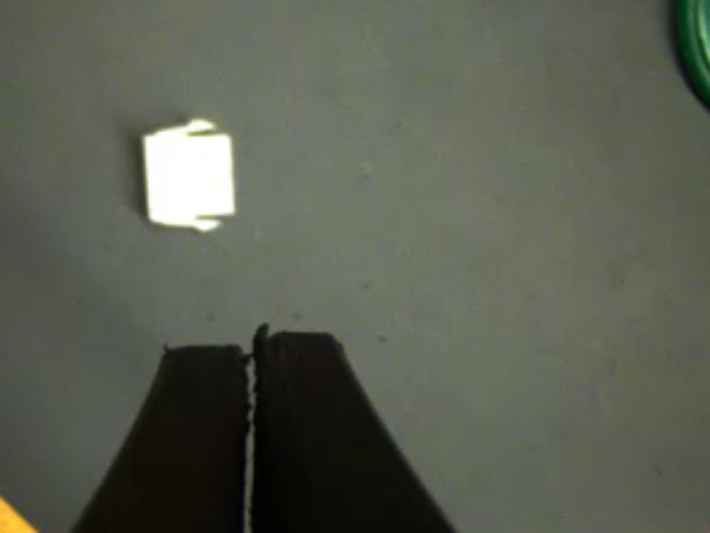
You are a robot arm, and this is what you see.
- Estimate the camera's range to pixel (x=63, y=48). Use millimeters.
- about 352 millimeters
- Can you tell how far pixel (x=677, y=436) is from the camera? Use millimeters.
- about 408 millimeters
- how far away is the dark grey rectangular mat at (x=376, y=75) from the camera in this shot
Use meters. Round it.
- about 0.38 meters
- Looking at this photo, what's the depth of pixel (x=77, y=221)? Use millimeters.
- about 358 millimeters
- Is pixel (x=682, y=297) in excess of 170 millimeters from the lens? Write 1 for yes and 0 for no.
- 1
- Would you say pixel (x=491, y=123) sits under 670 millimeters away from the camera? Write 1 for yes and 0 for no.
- 1
